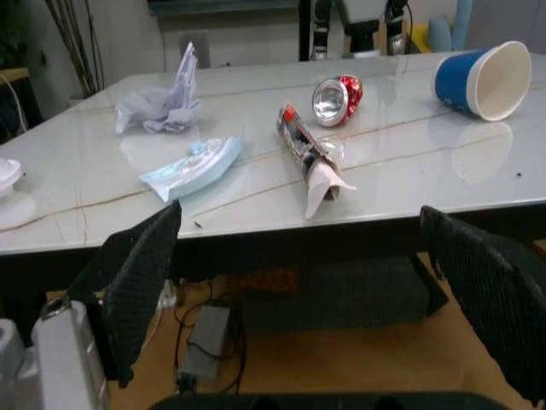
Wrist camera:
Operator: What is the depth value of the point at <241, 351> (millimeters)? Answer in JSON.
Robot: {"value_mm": 1083}
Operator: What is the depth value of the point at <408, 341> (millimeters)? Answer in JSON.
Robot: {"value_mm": 1087}
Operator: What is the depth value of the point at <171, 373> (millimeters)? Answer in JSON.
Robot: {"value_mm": 1033}
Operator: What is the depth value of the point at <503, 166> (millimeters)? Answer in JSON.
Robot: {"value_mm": 310}
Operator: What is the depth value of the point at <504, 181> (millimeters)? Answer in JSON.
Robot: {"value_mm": 287}
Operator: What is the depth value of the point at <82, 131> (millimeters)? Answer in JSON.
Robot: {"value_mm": 477}
